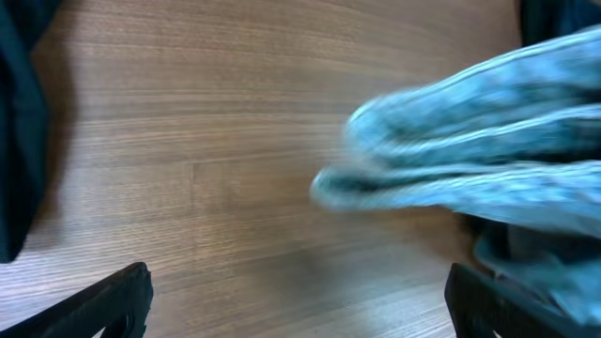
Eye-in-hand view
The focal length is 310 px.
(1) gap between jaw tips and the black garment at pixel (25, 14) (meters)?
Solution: About 0.270 m.
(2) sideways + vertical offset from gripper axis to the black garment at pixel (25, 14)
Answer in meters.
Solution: Left 0.195 m; up 0.077 m.
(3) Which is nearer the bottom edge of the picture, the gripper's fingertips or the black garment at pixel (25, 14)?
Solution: The gripper's fingertips.
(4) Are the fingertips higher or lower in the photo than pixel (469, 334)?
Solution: Higher.
